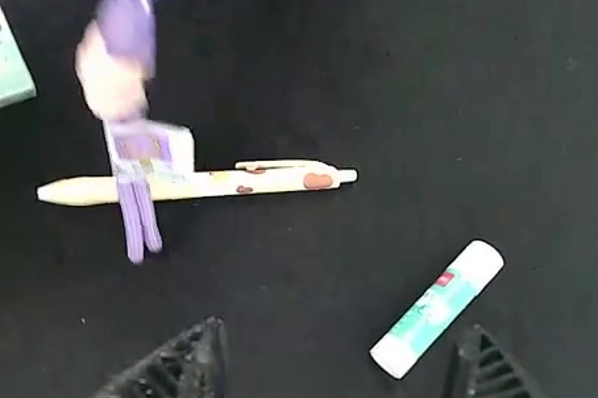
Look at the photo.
<question>What is the true 3D distance from the glue stick at (434,309) to the cream pen at (237,185)? Spell it out.</question>
<answer>Twelve centimetres.</answer>
<question>how long is the glue stick at (434,309)
Spell it out.</question>
<answer>Nine centimetres.</answer>
<question>Do you know how wide the glue stick at (434,309) is? Spell it out.</question>
<answer>Two centimetres.</answer>
